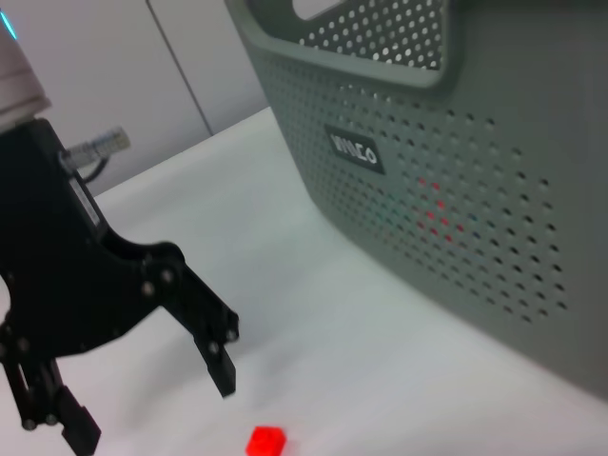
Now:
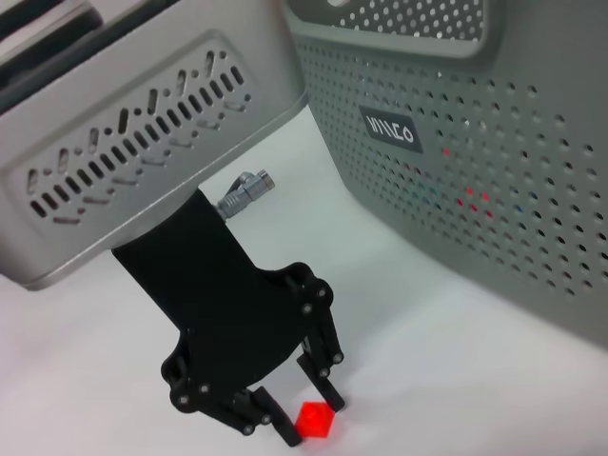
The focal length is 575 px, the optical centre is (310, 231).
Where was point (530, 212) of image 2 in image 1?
[488, 240]
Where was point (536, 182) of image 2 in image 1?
[493, 211]
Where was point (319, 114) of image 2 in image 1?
[285, 128]
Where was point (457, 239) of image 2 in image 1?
[418, 260]
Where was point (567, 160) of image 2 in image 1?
[524, 192]
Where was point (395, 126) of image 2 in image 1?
[358, 146]
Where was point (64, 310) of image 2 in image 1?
hidden
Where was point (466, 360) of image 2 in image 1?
[424, 383]
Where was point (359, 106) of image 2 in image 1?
[323, 124]
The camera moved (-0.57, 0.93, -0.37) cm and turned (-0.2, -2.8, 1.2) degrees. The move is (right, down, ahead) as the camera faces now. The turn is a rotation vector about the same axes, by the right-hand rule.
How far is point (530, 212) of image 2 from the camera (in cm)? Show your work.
Match in image 1: (488, 240)
Lens distortion: small
With the camera's turn undone = (488, 240) rotated by (0.2, 2.8, -1.2) degrees = (519, 234)
Shift in y = 234 - 212 = 22 px
Pixels from centre = 234 - 231 = 3 px
Depth = (focal length * move down - pixels from centre * move ahead) / shift = (575 * 0.93 - 3 * (-0.37)) / 22 = (534.75 - (-1.11)) / 22 = 535.86 / 22 = 24.4 cm
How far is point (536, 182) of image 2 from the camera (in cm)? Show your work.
Match in image 1: (493, 211)
Lens distortion: small
With the camera's turn undone = (493, 211) rotated by (0.2, 2.8, -1.2) degrees = (524, 204)
Shift in y = 204 - 182 = 22 px
Pixels from centre = 204 - 231 = -27 px
Depth = (focal length * move down - pixels from centre * move ahead) / shift = (575 * 0.93 - (-27) * (-0.37)) / 22 = (534.75 - 9.99) / 22 = 524.76 / 22 = 23.9 cm
